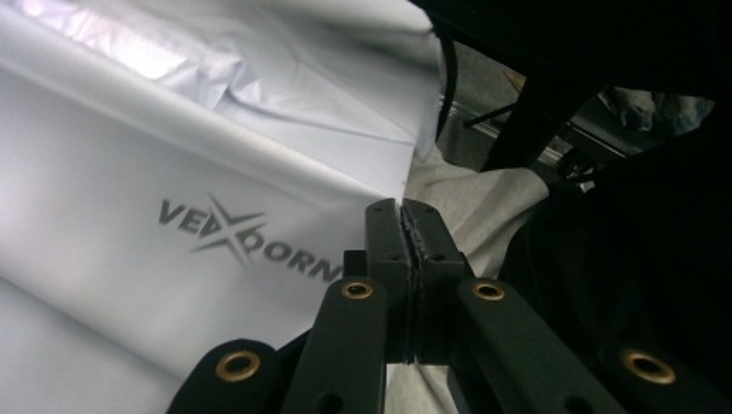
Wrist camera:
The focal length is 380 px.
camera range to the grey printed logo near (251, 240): 0.16 m
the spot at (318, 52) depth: 0.27 m
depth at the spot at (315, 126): 0.23 m
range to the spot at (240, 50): 0.24 m
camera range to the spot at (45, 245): 0.13 m
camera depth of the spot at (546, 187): 0.33 m
